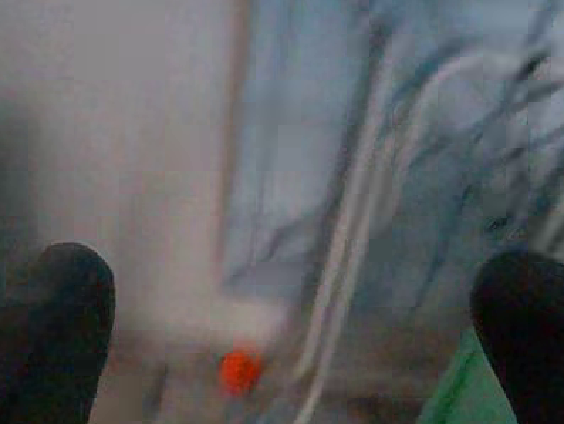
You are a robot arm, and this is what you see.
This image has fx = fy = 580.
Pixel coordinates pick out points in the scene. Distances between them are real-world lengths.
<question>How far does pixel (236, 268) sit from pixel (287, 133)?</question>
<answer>Around 11.1 inches, point to point.</answer>
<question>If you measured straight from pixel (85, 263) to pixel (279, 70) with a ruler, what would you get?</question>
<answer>Close to 31.7 inches.</answer>
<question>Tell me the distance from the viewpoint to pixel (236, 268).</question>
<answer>The depth is 41.8 inches.</answer>
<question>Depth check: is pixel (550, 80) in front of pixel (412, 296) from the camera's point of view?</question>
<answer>yes</answer>
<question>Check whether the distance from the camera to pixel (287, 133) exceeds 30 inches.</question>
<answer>yes</answer>
